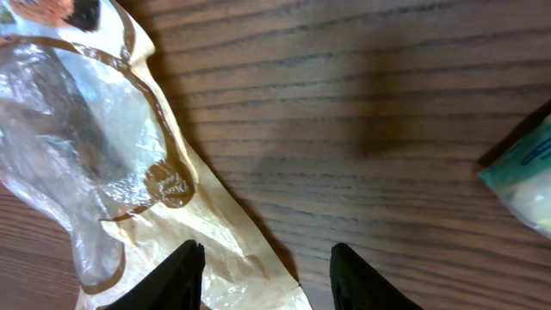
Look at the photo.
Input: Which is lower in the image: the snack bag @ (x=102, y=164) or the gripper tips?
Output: The gripper tips
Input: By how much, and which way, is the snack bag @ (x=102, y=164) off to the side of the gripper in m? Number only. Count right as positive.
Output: -0.083
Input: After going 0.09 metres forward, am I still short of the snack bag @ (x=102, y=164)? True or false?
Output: False
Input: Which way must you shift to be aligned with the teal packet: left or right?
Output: right
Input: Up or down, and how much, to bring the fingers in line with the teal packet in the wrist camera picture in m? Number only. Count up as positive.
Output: 0.025
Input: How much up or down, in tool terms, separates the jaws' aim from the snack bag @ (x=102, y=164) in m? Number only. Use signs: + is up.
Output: 0.011
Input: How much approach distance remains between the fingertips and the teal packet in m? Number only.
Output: 0.011
